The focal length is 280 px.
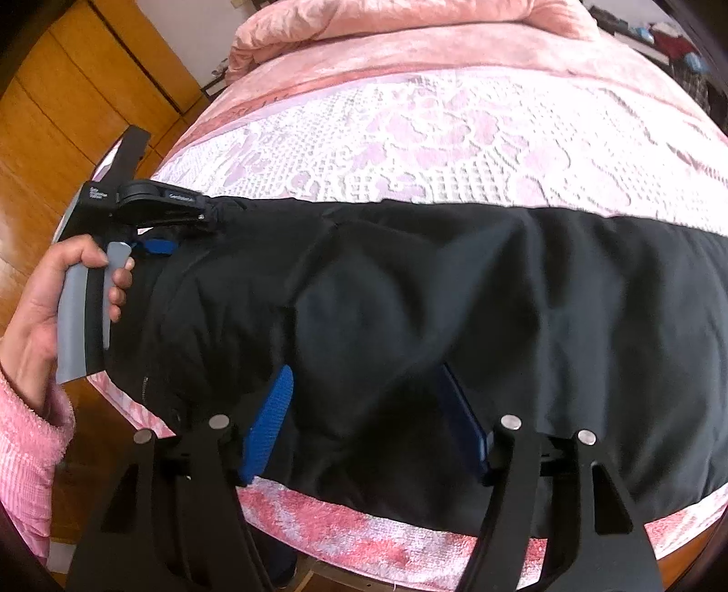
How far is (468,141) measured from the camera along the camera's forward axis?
9.19 inches

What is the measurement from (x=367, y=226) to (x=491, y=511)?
0.16 m

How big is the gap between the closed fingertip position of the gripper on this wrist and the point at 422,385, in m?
0.03

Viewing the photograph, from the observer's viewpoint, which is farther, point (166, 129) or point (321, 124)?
point (166, 129)

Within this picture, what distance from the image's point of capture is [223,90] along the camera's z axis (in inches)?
49.30

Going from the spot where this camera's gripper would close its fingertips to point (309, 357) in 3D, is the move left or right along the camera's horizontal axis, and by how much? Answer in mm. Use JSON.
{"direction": "left", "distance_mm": 30}

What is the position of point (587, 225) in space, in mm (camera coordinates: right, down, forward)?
(150, -50, 140)

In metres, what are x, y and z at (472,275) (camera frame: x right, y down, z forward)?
(0.058, -0.013, 0.143)

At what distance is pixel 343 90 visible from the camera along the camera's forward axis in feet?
1.20

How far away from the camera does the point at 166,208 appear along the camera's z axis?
0.18 meters

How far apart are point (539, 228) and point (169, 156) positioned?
946mm

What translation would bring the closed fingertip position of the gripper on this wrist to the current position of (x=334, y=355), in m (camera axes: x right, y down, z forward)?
(-0.017, -0.007, 0.014)

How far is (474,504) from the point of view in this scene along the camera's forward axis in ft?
0.34

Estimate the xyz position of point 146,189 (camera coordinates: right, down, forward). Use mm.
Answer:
(-168, -84, 152)

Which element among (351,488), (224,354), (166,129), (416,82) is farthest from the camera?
(166,129)

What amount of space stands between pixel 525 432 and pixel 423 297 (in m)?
0.09

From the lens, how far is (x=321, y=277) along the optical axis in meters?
0.15

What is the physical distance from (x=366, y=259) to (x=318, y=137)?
253 mm

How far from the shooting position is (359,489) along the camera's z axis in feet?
0.42

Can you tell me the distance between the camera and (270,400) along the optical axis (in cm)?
9.0

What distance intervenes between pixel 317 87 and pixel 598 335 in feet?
1.84

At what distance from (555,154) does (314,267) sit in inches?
9.71

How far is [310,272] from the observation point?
0.520 feet

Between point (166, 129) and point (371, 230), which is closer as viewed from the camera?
point (371, 230)

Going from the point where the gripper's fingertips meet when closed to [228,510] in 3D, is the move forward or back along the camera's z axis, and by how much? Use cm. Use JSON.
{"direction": "back", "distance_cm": 8.6}

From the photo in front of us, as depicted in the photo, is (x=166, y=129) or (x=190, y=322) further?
(x=166, y=129)

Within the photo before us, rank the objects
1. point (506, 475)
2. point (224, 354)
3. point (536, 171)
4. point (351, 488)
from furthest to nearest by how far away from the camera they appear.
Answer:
1. point (536, 171)
2. point (224, 354)
3. point (351, 488)
4. point (506, 475)
